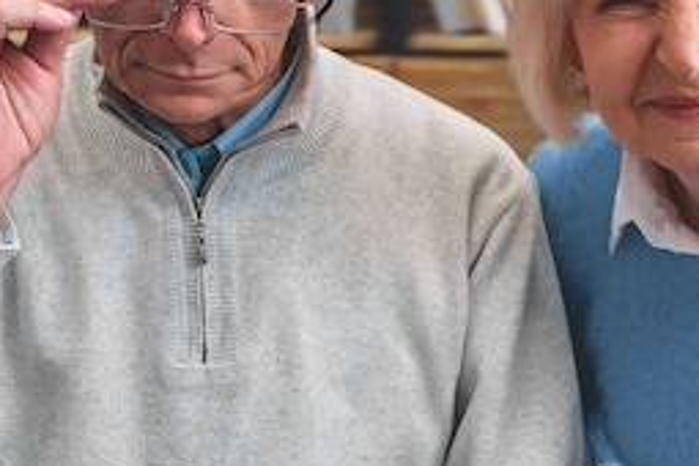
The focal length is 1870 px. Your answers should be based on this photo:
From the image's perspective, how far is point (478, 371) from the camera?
1431mm

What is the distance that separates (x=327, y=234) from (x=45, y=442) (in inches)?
10.4

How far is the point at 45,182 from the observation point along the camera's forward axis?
4.79ft

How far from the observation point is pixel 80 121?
4.86ft

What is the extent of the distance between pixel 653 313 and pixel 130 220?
41 centimetres

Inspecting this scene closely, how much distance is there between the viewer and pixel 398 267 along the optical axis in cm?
145

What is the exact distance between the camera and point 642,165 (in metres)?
1.43

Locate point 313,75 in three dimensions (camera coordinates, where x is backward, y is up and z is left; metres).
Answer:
(-1.48, 0.12, 0.03)

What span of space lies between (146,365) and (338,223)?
0.61ft

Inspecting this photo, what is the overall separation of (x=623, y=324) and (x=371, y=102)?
276mm

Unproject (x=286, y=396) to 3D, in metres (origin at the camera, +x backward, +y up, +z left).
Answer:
(-1.41, -0.12, 0.05)

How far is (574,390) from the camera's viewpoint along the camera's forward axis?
4.73ft

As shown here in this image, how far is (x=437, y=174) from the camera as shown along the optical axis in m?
1.50

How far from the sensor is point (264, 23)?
55.0 inches

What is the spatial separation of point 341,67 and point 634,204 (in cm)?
28

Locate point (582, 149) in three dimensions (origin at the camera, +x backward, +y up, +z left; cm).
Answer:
(-156, 7, -20)

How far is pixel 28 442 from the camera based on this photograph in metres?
1.41

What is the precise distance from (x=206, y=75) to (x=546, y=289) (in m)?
0.32
